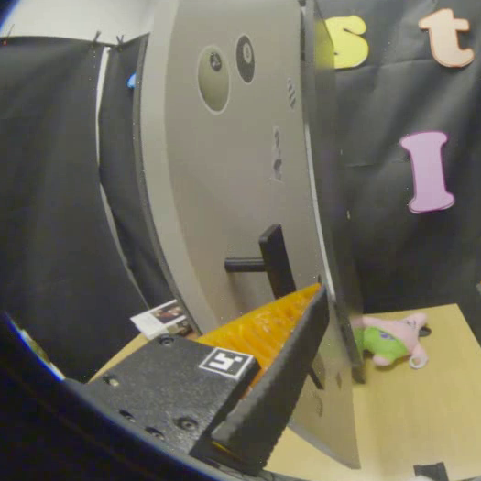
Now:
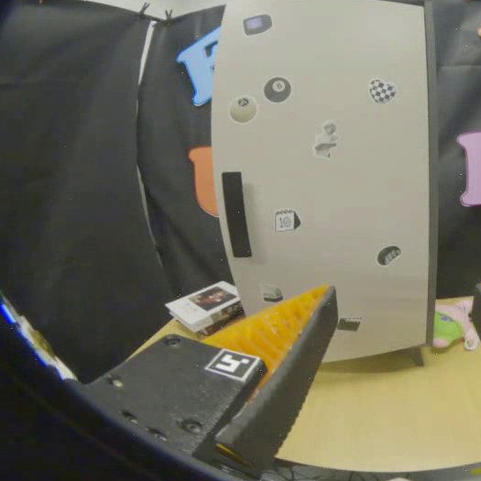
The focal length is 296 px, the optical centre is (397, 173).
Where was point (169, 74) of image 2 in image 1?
[123, 98]
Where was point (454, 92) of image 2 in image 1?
[396, 91]
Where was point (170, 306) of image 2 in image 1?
[134, 320]
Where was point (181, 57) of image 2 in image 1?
[131, 81]
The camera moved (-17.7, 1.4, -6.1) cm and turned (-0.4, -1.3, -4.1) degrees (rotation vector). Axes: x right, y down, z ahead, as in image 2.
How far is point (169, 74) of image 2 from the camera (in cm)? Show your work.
In image 1: (123, 98)
Lens distortion: too large to triangulate
Estimated depth ≈ 93.5 cm
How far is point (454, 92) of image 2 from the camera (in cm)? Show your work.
In image 1: (396, 91)
Lens distortion: too large to triangulate
Estimated depth ≈ 106.4 cm
